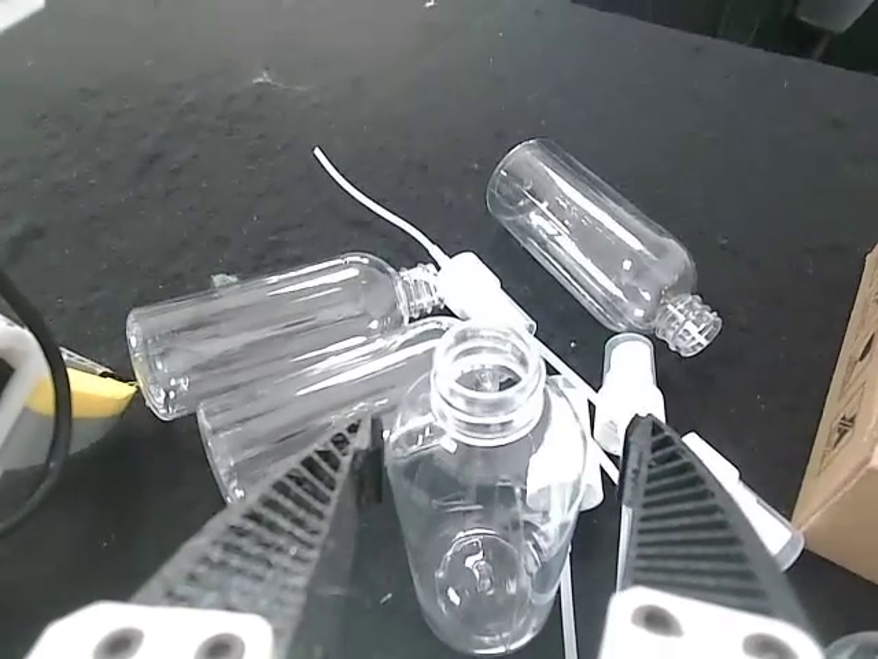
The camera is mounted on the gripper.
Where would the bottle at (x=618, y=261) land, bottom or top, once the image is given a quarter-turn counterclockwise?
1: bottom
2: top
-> 2
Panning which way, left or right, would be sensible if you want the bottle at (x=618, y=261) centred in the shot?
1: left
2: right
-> 2
